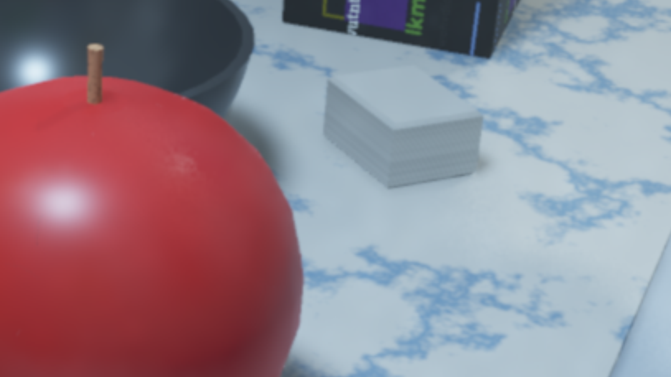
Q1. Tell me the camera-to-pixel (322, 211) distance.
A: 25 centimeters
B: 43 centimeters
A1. B

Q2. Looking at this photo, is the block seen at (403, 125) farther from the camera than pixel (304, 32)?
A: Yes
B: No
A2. B

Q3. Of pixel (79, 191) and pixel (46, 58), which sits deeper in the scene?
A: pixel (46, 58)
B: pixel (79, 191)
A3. A

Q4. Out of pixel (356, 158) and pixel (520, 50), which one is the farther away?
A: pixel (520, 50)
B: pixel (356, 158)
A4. A

